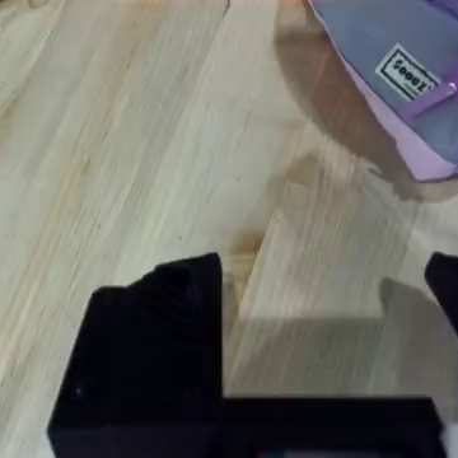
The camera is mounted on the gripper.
> Tell me the actual length of the label. Report lengths in cm. Format: JSON
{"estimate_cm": 3.2}
> How far is the label from where the picture was taken in cm? Format: JSON
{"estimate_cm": 27.8}
